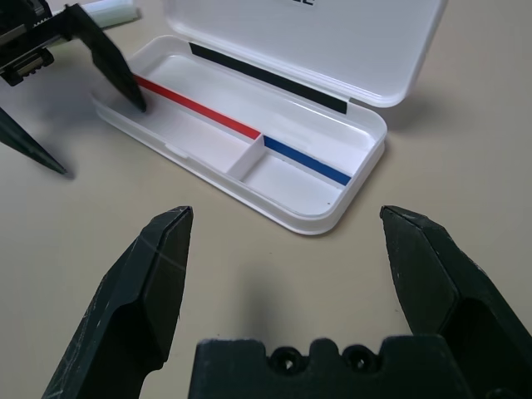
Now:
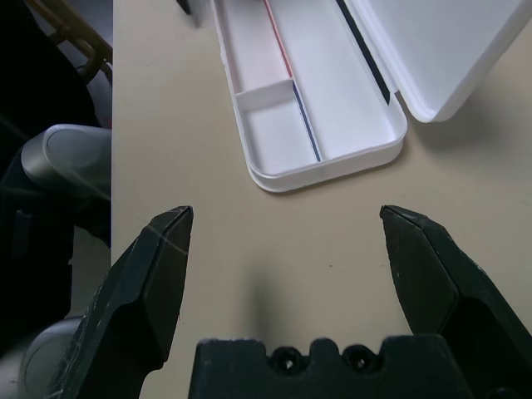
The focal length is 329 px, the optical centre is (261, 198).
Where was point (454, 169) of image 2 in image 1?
[268, 219]
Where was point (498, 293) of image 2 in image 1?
on the gripper
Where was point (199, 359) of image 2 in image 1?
on the gripper
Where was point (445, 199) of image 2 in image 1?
[264, 250]
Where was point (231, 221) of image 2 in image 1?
[57, 328]
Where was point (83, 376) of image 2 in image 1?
on the gripper
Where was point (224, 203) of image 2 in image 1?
[48, 309]
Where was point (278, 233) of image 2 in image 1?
hidden
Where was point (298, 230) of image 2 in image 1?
hidden
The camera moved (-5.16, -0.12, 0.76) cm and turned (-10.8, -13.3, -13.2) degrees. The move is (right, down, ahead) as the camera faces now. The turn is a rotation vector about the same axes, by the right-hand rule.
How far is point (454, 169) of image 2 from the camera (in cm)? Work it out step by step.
Match in image 1: (268, 219)
Lens distortion: small
With the camera's turn undone = (268, 219) rotated by (10.8, 13.3, 13.2) degrees = (348, 167)
Disparity in x = 348 − 454 = -106 px
Pixels from centre = 348 − 261 = 87 px
Depth = (focal length × move right − pixels from centre × move ahead) / disparity = (329 × (-5.16) − 87 × 0.76) / (-106) = (-1697.64 − 66.12) / (-106) = -1763.76 / (-106) = 16.6 cm
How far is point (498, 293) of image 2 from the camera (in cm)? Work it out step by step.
Match in image 1: it moves with the camera, so can't triangulate
Depth ≈ 7.5 cm
